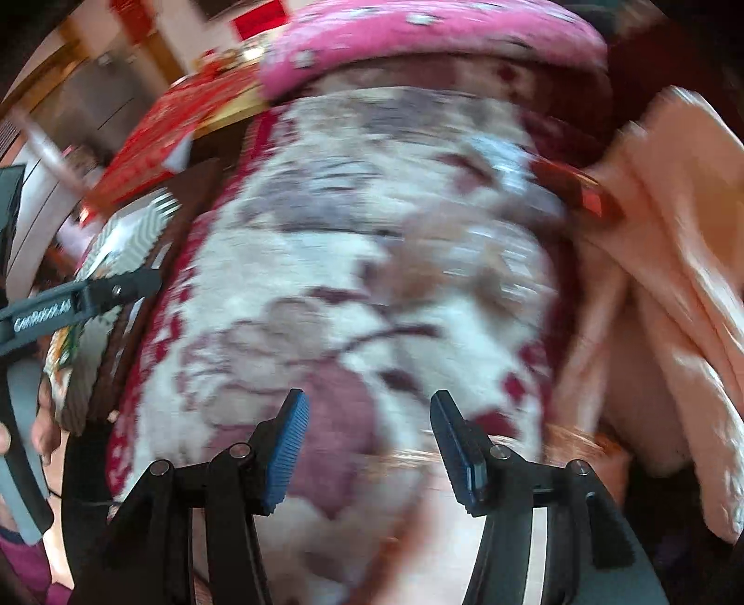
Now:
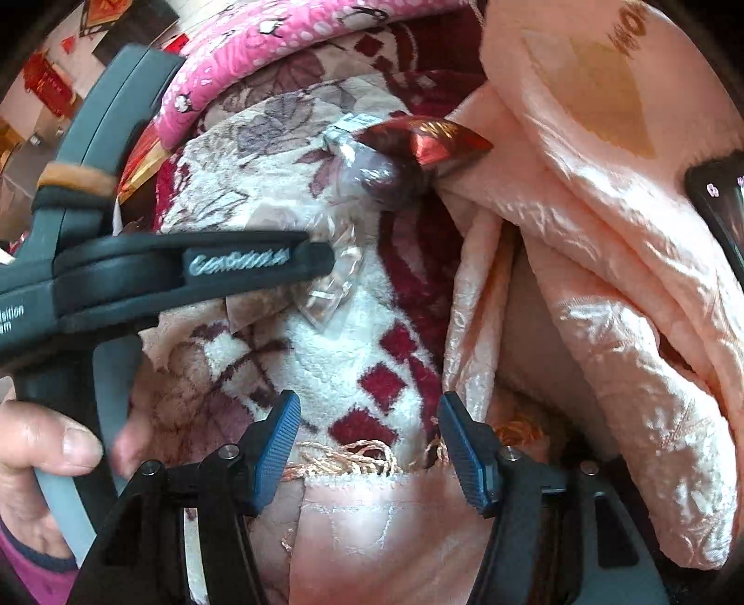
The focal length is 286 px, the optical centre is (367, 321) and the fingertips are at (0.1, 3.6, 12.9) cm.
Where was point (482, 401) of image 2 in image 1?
[592, 415]
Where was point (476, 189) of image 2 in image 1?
[620, 251]
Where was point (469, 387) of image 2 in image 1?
[581, 403]
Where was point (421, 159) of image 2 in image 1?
[586, 210]
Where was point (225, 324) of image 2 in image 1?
[363, 293]
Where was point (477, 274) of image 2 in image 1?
[604, 316]
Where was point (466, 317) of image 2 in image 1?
[589, 347]
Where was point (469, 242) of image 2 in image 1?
[601, 288]
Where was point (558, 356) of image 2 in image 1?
[649, 386]
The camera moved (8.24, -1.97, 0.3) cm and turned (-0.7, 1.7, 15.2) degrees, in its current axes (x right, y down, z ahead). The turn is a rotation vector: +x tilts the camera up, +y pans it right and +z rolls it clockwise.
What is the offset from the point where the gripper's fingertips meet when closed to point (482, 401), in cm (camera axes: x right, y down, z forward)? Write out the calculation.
In image 1: (592, 415)
Lens distortion: too large to triangulate
Depth ~ 12.3 cm
Right of the camera ~ 5.4 cm
Down from the camera ~ 3.8 cm
From the fingertips = (right, down, depth) - fingertips = (5.4, 3.8, 12.3) - (0.1, 3.6, 12.9) = (5.3, 0.2, -0.6) cm
If I closed now, would that point be between the fingertips? no
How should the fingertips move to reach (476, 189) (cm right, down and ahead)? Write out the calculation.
In image 1: (620, 251)
Lens distortion: too large to triangulate
Depth ~ 12.3 cm
Right of the camera ~ 5.4 cm
Down from the camera ~ -6.5 cm
From the fingertips = (right, down, depth) - fingertips = (5.4, -6.5, 12.3) - (0.1, 3.6, 12.9) = (5.3, -10.1, -0.6) cm
If I closed now, would that point be between the fingertips? no
